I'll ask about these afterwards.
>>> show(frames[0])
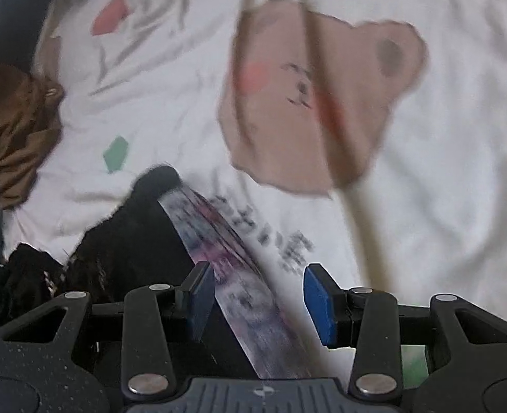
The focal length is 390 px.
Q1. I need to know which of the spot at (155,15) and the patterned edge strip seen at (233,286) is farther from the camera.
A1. the spot at (155,15)

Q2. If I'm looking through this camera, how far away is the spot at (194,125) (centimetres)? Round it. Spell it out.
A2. thirty-five centimetres

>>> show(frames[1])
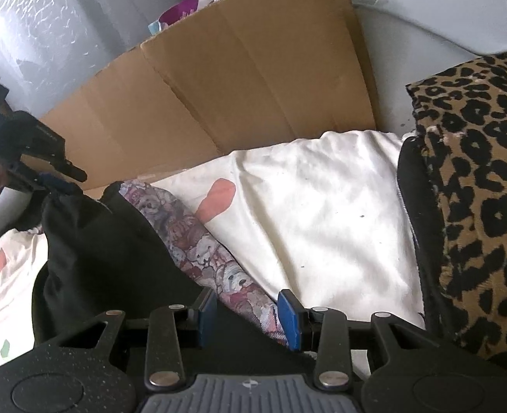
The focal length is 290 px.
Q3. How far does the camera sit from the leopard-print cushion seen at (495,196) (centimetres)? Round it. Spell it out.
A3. twelve centimetres

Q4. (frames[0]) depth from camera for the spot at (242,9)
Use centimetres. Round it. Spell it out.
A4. thirty-eight centimetres

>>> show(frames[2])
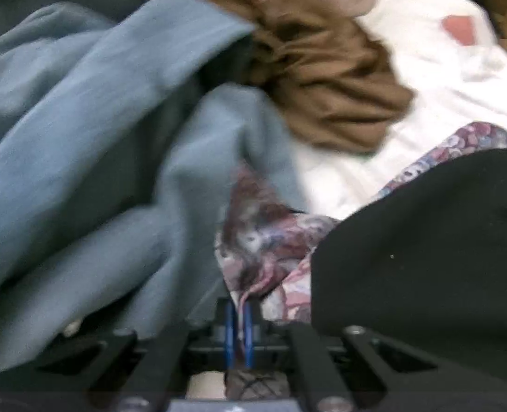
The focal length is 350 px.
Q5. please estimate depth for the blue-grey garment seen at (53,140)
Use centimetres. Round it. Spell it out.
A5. fourteen centimetres

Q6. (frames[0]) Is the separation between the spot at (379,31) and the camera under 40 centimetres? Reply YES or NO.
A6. YES

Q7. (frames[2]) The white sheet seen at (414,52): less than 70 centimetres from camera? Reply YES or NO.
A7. YES

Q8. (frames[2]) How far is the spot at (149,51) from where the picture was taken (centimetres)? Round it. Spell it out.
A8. twenty-two centimetres

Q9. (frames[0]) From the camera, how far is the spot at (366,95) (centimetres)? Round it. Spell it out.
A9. twenty-six centimetres

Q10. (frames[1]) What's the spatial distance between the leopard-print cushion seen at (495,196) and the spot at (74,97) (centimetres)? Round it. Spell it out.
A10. sixty centimetres

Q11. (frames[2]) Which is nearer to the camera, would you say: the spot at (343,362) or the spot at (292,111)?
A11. the spot at (343,362)

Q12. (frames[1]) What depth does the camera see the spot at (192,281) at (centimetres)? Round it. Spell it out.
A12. twenty-six centimetres

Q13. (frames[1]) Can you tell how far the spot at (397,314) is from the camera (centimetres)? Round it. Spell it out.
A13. seventeen centimetres

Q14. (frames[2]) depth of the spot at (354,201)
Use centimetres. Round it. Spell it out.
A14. thirty-one centimetres

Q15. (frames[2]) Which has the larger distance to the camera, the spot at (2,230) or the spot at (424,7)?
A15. the spot at (424,7)

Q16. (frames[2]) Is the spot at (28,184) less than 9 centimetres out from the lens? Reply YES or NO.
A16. NO

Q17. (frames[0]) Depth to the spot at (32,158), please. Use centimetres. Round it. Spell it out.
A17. forty-eight centimetres

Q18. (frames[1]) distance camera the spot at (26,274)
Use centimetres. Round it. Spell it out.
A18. forty-five centimetres

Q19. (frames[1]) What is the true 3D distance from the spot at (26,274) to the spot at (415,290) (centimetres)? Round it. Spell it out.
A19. sixty-five centimetres

